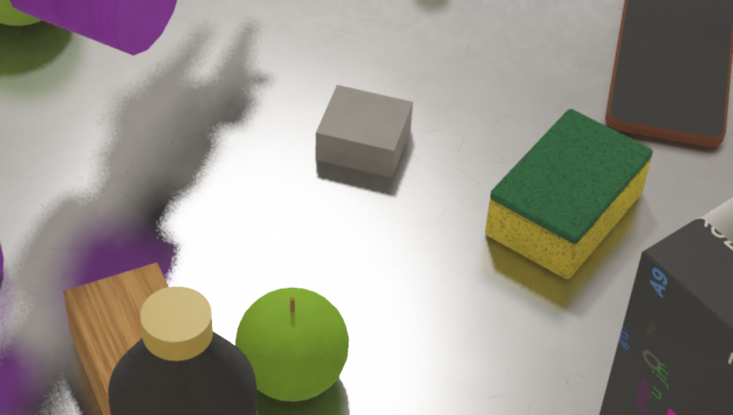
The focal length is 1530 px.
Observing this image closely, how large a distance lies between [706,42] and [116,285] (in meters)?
0.442

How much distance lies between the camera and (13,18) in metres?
0.993

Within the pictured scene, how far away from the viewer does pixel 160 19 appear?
33.86 inches

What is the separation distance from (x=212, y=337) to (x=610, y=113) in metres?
0.403

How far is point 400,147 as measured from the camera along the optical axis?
946mm

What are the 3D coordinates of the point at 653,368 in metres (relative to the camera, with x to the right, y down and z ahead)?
(0.133, 0.075, 0.705)

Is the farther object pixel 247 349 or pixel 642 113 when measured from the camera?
pixel 642 113

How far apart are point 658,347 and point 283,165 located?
0.323 m

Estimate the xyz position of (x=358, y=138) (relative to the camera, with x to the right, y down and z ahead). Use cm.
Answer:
(-0.5, -4.2, 92.9)

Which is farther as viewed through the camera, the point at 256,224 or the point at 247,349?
the point at 256,224

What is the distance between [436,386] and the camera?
0.836 meters

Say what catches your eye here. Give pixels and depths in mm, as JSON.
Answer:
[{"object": "block", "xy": [363, 130], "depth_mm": 933}]

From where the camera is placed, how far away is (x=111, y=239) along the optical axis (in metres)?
0.898

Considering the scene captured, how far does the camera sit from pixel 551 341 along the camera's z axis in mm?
860

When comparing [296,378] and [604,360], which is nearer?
[296,378]

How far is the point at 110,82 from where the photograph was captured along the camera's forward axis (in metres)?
0.988

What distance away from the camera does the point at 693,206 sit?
36.78 inches

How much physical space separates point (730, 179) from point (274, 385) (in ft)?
1.100
